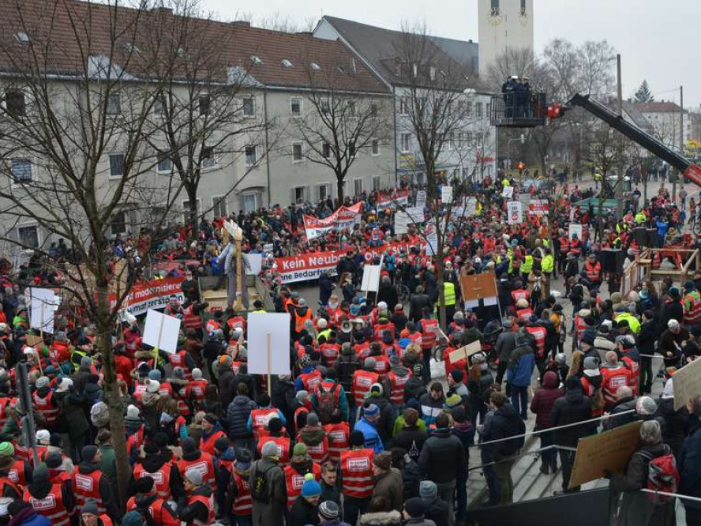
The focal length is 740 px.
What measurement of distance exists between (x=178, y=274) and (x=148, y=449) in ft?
41.4

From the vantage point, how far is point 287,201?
138ft

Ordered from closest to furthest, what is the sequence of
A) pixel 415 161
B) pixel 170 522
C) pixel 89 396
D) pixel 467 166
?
pixel 170 522
pixel 89 396
pixel 415 161
pixel 467 166

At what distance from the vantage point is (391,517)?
652cm

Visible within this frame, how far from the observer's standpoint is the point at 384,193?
39.9 meters

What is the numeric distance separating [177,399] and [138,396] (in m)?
0.56

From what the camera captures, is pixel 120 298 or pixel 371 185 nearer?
pixel 120 298

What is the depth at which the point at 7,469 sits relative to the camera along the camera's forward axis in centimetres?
796

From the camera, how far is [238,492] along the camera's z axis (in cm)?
805

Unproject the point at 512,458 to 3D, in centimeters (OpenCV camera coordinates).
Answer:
(187, 225, 839)

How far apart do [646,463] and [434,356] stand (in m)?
6.46

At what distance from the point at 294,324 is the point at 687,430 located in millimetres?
8765

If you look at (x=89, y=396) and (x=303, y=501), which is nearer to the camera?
(x=303, y=501)

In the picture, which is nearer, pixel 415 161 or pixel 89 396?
pixel 89 396

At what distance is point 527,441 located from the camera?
852 centimetres

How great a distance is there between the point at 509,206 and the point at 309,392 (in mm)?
15661

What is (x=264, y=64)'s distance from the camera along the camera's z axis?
41505mm

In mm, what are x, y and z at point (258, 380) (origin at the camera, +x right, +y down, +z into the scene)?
(-1468, 1879, 11920)

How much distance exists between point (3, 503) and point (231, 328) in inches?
263

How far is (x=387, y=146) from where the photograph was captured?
49688mm

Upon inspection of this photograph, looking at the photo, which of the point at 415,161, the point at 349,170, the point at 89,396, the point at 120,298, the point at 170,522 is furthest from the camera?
the point at 349,170

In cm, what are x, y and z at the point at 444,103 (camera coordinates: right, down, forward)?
(526, -894, 4113)

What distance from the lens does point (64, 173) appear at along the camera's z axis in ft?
26.0
